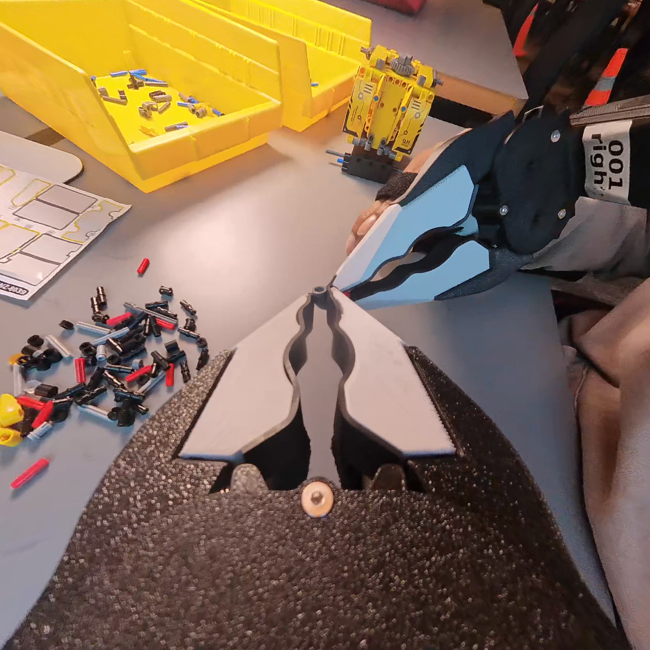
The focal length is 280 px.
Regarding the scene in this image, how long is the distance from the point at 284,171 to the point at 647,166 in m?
0.33

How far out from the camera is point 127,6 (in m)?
0.38

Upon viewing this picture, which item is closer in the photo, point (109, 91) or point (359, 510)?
point (359, 510)

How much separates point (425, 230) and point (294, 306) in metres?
0.09

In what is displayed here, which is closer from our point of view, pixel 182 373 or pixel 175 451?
pixel 175 451

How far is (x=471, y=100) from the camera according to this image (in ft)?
1.64

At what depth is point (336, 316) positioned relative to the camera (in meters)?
0.12

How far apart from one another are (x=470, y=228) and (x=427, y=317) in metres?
0.10

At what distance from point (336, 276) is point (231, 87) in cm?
37.3

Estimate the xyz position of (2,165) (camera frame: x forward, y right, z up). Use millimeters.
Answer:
(272, -316, 158)

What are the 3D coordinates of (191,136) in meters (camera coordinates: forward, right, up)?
(0.273, -0.132, 0.187)

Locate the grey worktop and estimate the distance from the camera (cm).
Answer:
(245,226), 29.0 cm

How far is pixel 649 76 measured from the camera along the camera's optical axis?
2.08 meters

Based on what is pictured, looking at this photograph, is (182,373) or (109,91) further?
(109,91)

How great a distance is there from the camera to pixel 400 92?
12.27 inches

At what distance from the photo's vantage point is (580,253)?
10.84 inches

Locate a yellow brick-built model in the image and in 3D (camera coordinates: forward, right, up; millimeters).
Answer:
(391, 101), at (319, 77, 260)

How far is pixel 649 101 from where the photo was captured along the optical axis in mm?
122

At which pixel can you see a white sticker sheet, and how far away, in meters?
(49,226), 0.245 meters

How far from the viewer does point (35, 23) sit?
1.074 ft
